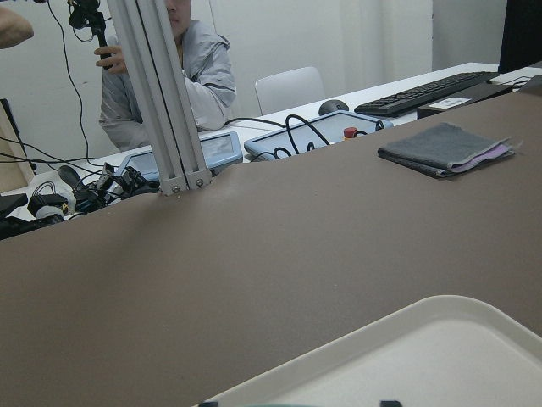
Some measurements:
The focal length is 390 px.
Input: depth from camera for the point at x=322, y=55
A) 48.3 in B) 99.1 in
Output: B
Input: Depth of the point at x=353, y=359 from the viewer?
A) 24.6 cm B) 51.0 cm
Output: A
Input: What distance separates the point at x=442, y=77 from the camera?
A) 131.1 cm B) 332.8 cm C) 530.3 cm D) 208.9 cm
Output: A
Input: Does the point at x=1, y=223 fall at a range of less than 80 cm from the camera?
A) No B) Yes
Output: B
